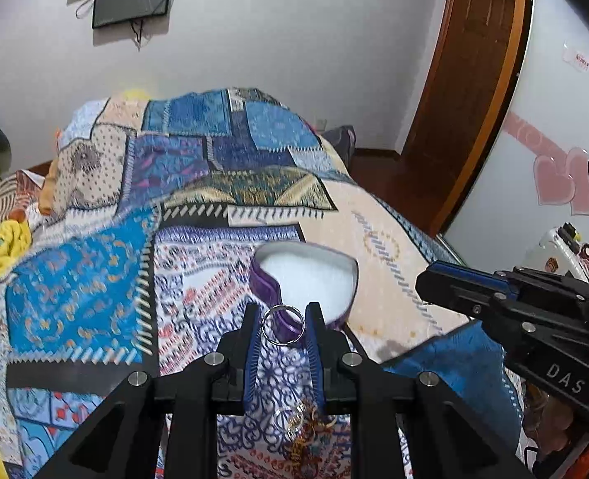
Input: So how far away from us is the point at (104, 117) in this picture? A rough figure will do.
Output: About 47 cm
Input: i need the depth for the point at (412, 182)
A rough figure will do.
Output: About 193 cm
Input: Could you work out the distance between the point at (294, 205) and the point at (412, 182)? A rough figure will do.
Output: About 193 cm
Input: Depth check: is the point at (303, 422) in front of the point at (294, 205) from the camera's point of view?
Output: Yes
